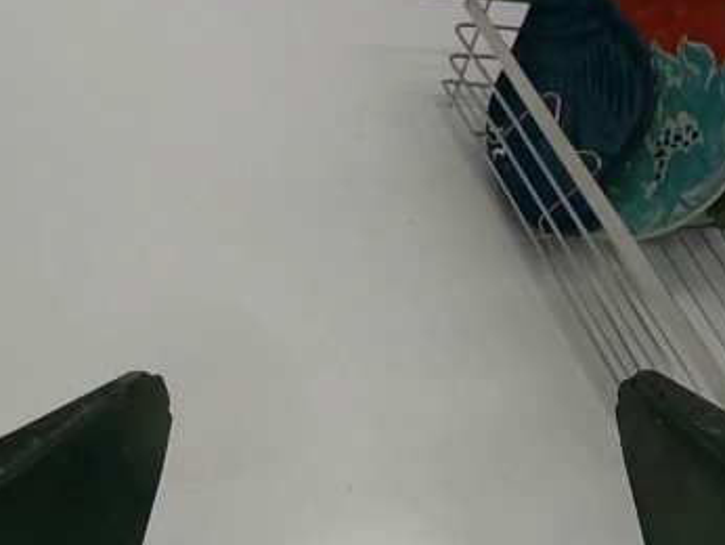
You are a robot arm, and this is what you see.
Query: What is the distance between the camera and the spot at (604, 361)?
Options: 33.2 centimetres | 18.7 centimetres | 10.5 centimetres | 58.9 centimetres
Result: 58.9 centimetres
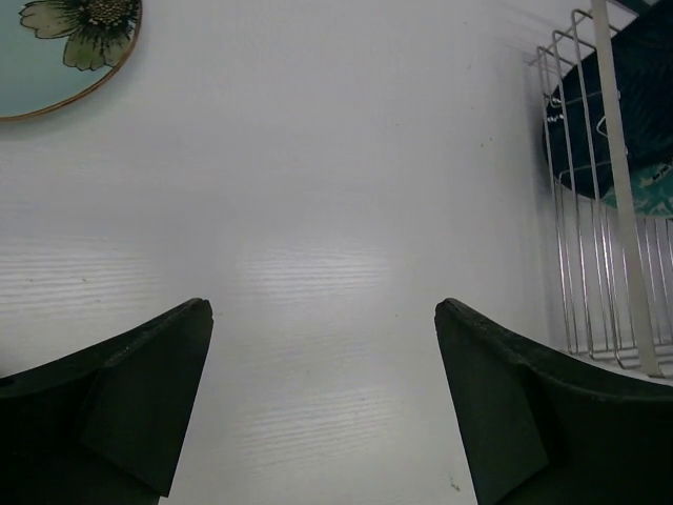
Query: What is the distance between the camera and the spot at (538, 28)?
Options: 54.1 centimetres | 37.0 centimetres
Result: 54.1 centimetres
